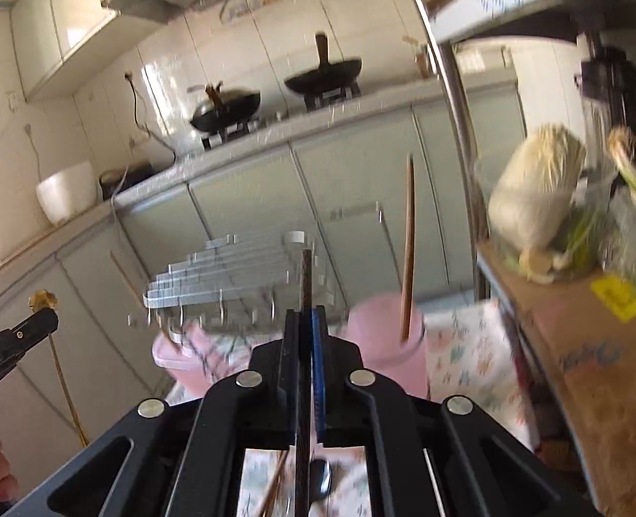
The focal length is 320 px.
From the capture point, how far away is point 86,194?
1.143 metres

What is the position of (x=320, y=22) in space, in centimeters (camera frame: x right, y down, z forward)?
(2.6, -108.8, 117.2)

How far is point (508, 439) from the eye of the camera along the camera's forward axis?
2.18 inches

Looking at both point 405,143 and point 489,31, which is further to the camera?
point 405,143

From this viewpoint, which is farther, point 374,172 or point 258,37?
point 258,37

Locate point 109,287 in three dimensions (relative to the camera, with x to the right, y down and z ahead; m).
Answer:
(-0.780, 0.121, 1.002)

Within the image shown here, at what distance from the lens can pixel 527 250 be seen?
0.373m

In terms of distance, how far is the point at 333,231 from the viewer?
1.063 meters

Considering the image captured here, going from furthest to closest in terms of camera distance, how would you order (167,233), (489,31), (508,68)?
1. (167,233)
2. (508,68)
3. (489,31)

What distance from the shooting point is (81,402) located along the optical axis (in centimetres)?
73.7

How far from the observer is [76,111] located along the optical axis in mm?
1400

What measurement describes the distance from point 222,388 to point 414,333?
0.169 m

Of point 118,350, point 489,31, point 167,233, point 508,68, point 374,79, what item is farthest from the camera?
point 374,79

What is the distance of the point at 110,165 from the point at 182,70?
74.7cm

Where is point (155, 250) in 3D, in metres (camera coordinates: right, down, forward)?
(-0.656, -0.026, 1.169)

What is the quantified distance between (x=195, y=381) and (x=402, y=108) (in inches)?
34.66

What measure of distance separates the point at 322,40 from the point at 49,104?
5.476 ft

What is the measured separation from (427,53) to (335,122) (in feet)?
1.726

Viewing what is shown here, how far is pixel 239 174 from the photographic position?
3.257 ft

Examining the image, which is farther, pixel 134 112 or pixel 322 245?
pixel 134 112

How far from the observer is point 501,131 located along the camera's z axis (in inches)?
32.94

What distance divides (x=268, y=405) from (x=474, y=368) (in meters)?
0.336

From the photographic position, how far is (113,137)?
4.893 ft
